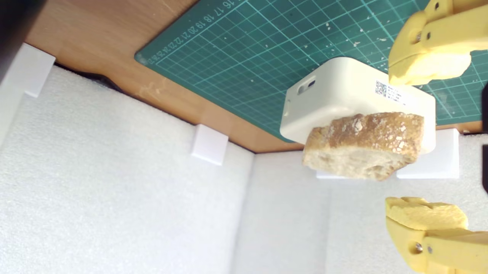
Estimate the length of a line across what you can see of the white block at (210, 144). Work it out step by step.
Actual size ≈ 7.8 cm
Endpoints: (193, 140), (226, 148)
Apparent size = √((226 − 193)² + (148 − 140)²) = 34 px
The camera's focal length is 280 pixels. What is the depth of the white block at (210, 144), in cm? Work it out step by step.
Distance = focal length × actual size ÷ apparent size = 280 × 7.8 ÷ 34 = 64.2 cm
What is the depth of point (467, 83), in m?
0.278
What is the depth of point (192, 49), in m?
0.334
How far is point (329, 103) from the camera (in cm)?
27.7
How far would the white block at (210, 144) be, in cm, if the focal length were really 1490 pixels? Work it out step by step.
Distance = focal length × actual size ÷ apparent size = 1490 × 7.8 ÷ 34 = 341.8 cm
